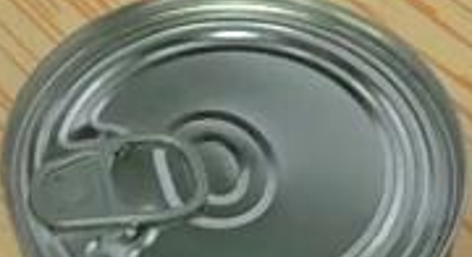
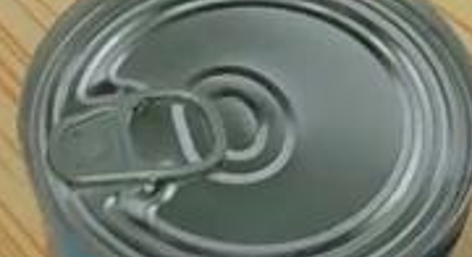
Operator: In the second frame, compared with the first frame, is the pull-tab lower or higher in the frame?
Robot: higher
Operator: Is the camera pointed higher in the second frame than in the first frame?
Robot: no
